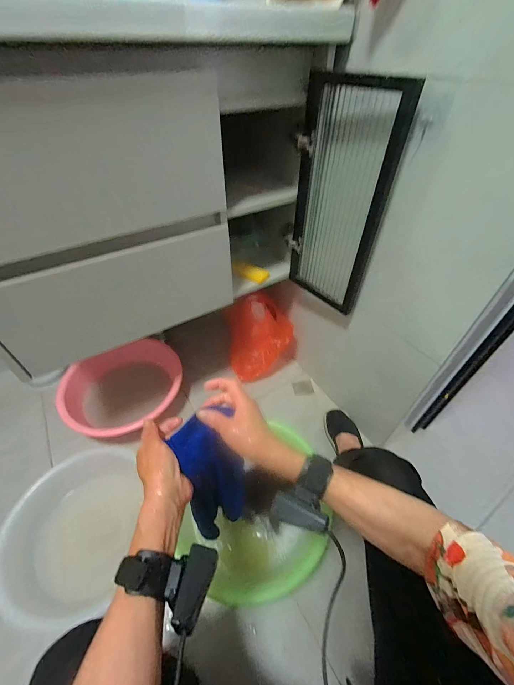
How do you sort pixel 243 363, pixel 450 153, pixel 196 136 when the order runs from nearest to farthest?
pixel 450 153
pixel 196 136
pixel 243 363

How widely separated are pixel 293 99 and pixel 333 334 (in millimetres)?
522

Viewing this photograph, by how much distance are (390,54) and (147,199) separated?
453 mm

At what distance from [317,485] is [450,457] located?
0.737m

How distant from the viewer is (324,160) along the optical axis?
0.561 m

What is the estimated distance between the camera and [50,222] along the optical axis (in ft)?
1.582

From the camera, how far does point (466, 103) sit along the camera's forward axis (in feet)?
1.236

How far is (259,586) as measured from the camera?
24.26 inches

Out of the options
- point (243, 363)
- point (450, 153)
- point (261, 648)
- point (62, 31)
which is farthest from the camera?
point (243, 363)

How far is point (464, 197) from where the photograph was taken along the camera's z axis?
425mm

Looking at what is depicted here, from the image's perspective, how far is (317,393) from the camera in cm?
95.7

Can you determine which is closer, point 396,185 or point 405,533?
point 405,533

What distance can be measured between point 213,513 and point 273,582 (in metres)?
0.244

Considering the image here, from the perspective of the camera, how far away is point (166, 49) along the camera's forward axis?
1.286ft

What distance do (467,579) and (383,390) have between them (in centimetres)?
50.7

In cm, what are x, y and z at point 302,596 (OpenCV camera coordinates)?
(9.7, 54.7, 61.4)

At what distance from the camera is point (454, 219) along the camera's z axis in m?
0.452

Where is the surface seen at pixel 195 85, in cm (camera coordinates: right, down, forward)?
(-9.2, -38.5, 42.7)

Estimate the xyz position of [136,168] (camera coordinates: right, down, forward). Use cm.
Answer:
(-21.0, -30.2, 49.6)

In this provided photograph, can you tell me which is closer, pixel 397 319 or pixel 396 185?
pixel 396 185

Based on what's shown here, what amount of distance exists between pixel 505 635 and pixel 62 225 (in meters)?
0.727

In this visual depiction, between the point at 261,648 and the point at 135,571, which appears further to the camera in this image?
the point at 261,648

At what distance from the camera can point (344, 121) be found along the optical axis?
0.500 meters
